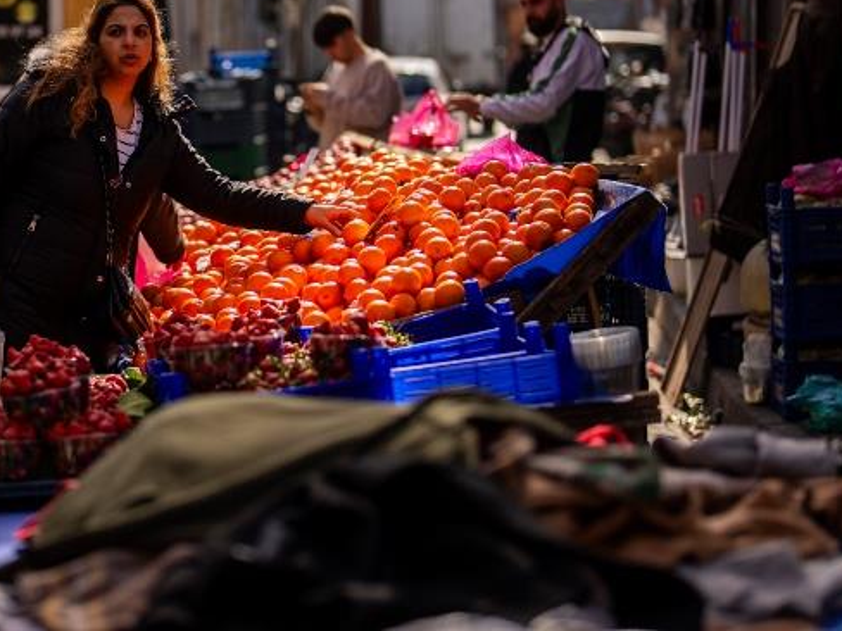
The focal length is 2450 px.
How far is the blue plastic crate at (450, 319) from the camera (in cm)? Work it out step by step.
Edges: (397, 329), (509, 308)
Physical size ~ 32.9 cm
Size in the image = sqrt((509 - 397)**2 + (329 - 308)**2) = 114 px
Distance from the camera = focal length * physical size / size in the image = 2450 * 32.9 / 114 = 707.1 cm
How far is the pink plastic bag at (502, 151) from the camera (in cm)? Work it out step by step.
Edges: (458, 173), (534, 152)
Physical size ~ 28.3 cm
Size in the image = sqrt((534 - 458)**2 + (173 - 152)**2) = 79 px
Distance from the camera = focal length * physical size / size in the image = 2450 * 28.3 / 79 = 877.7 cm
